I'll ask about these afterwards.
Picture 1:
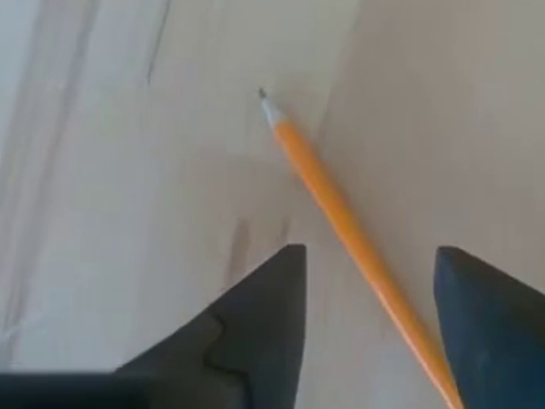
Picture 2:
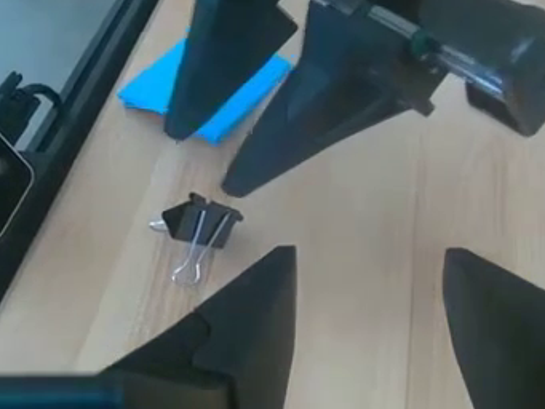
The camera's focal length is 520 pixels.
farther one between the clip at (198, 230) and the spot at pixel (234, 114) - The spot at pixel (234, 114)
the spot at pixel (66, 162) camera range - 11.7 inches
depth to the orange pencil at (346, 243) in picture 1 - 6.7 inches
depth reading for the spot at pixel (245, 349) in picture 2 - 2.5 inches
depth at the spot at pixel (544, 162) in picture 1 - 6.2 inches
